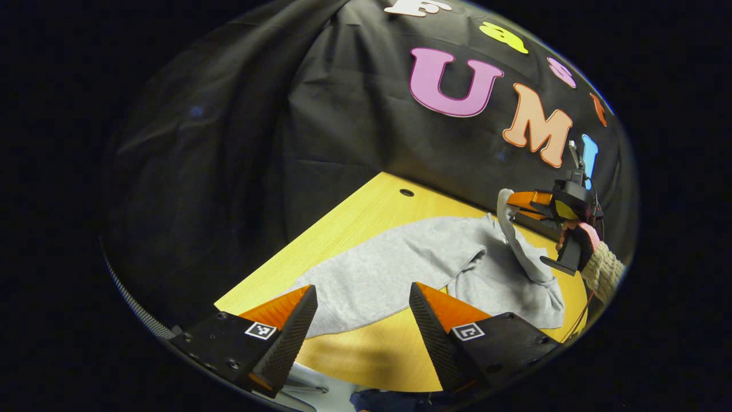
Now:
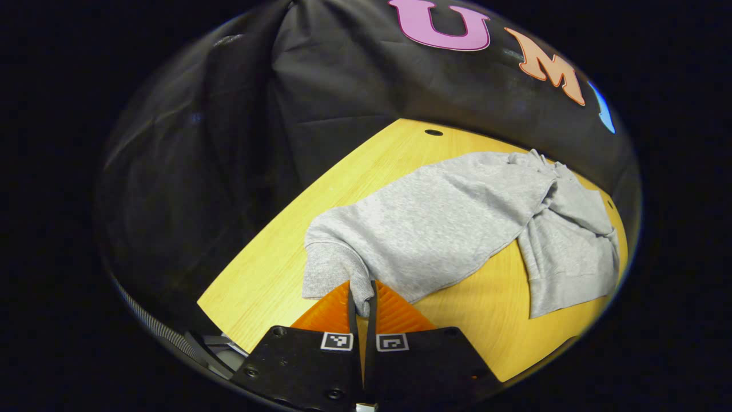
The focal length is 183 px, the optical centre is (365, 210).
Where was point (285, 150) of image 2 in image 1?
[278, 182]
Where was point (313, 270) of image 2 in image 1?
hidden
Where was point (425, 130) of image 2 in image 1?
[400, 189]
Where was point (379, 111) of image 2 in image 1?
[366, 162]
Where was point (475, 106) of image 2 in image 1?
[450, 170]
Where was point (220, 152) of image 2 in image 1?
[227, 175]
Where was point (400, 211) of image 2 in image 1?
[368, 260]
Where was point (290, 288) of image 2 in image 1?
hidden
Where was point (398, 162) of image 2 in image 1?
[373, 220]
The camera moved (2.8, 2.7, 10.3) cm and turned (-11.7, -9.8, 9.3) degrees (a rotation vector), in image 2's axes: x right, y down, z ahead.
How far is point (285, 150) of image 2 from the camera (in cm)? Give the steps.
Same point in image 1: (278, 182)
Lens distortion: too large to triangulate
Estimated depth ≈ 59.4 cm
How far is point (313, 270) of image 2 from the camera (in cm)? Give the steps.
Same point in image 1: hidden, so can't triangulate
Estimated depth ≈ 14.5 cm
